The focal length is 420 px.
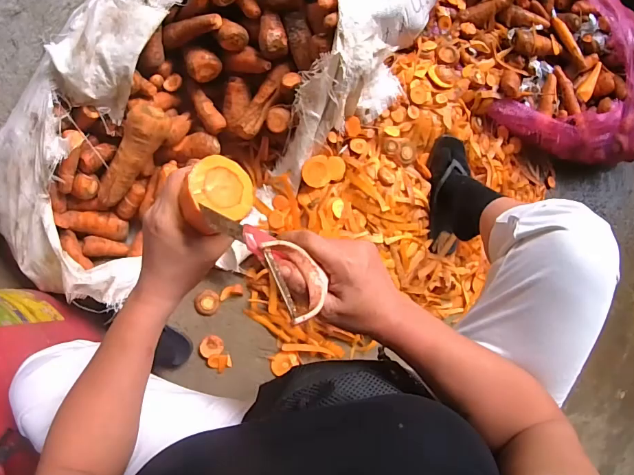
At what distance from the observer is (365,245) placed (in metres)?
0.36

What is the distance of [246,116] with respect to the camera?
2.427 feet

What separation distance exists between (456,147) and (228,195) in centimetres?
60.4

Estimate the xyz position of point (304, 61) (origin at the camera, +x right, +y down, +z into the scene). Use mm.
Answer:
(-10, -300, 679)

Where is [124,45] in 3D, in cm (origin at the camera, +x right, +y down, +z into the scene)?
(-31.3, -33.7, 61.5)

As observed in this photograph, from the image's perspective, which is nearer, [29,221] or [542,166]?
[29,221]

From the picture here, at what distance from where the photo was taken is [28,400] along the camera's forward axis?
0.33m

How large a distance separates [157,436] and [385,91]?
668mm

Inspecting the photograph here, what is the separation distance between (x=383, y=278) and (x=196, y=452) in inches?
8.16

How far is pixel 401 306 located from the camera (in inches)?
14.37

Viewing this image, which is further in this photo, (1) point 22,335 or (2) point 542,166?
(2) point 542,166

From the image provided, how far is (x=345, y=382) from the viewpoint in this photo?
0.39 meters

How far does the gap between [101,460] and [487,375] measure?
357 mm

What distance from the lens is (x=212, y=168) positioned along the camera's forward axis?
0.33 metres

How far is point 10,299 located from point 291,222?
52.8cm

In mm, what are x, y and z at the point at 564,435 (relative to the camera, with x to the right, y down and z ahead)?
(235, 168, 301)

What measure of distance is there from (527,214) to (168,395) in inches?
18.34

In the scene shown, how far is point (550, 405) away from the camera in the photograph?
0.34m

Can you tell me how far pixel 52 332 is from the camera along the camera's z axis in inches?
23.69

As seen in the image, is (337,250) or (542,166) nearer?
(337,250)

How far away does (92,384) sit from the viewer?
322mm

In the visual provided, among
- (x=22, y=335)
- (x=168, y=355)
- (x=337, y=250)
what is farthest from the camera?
(x=168, y=355)

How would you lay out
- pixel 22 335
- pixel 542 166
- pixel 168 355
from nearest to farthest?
pixel 22 335 < pixel 168 355 < pixel 542 166
